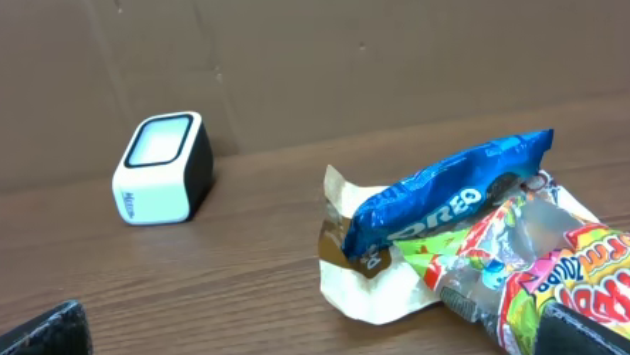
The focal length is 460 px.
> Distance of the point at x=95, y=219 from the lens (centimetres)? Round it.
It's roughly 56 centimetres from the lens.
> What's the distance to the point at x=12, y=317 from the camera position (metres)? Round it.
Around 0.42 metres.
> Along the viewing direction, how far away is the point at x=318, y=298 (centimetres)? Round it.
It's about 36 centimetres away.
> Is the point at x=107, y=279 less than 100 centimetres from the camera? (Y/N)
Y
